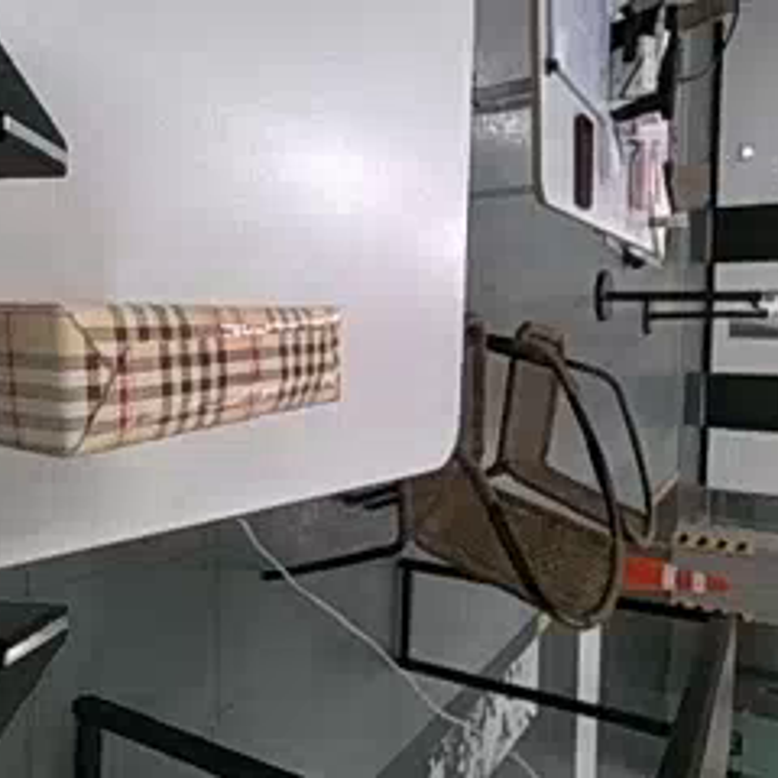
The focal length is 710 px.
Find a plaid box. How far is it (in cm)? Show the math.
Pixel: (53, 380)
Opposite edges: (67, 455), (70, 306)
Size in pixels = √((70 - 67)² + (455 - 306)²) = 149 px
Real size ≈ 2.9 cm
Depth = focal length · real size / size in pixels = 710 · 2.9 / 149 = 13.8 cm
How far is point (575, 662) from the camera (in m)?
4.13
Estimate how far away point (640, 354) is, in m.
5.94
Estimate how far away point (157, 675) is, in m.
1.36
